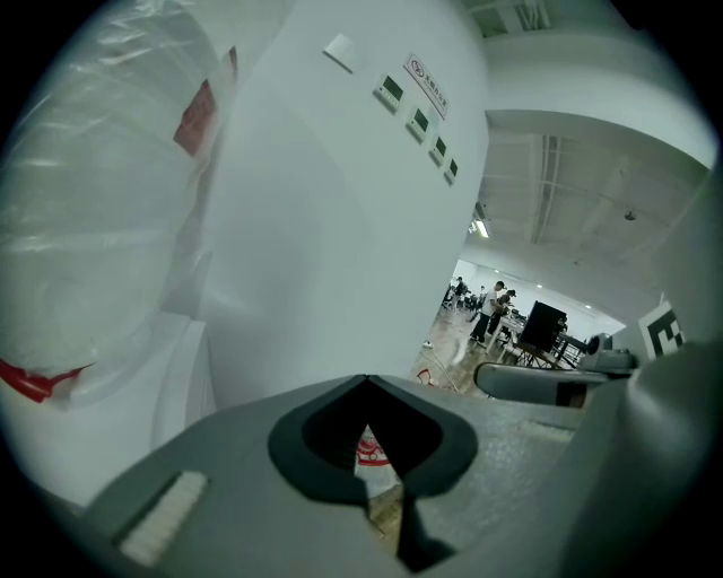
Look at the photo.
Prompt: What depth would a depth sensor at the camera report for the spot at pixel [454, 164]? (Unit: cm) Format: JSON
Response: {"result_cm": 53.8}

Prompt: What distance is the spot at pixel [289, 289] from the camera at? (Unit: cm) Format: JSON
Response: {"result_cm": 33.5}

Prompt: Camera distance of the spot at pixel [395, 309]? (Unit: cm) Format: JSON
Response: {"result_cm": 61.9}

Prompt: camera to the spot at pixel [425, 160] distance pls
(Unit: cm) Format: JSON
Response: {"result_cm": 43.9}

Prompt: How much extra depth does the spot at pixel [514, 220] have over the spot at pixel [363, 279]? (Unit: cm) Format: JSON
Response: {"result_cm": 264.6}

Prompt: please estimate depth for the spot at pixel [286, 254]
(Unit: cm) Format: JSON
Response: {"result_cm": 30.6}

Prompt: What's the as-the-crow-flies distance from the spot at pixel [289, 289] to the spot at pixel [363, 279]? (Unit: cm) Format: JSON
Response: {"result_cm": 19.6}

